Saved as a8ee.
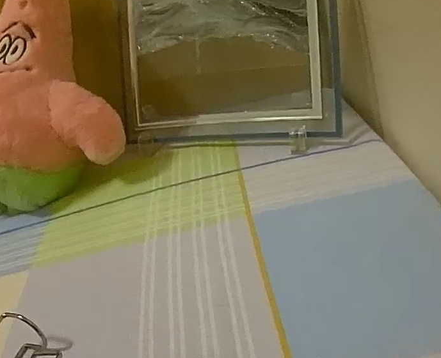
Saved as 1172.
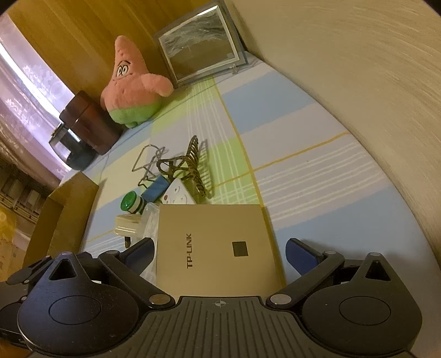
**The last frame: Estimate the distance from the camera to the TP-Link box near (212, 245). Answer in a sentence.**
The TP-Link box near (212, 245) is at a depth of 136 mm.

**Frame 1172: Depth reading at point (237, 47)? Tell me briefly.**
Measured from the camera, point (237, 47) is 363 mm away.

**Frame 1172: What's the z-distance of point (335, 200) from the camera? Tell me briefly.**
The range from the camera to point (335, 200) is 159 mm.

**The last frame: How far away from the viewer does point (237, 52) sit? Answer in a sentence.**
Relative to the camera, point (237, 52) sits at a depth of 370 mm.

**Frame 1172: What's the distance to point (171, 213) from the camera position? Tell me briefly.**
Point (171, 213) sits 144 mm from the camera.

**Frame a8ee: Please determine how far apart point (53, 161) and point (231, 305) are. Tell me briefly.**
The 3D distance between point (53, 161) and point (231, 305) comes to 229 mm.

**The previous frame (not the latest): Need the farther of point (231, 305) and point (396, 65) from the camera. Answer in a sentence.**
Of the two, point (231, 305) and point (396, 65), the farther is point (396, 65).

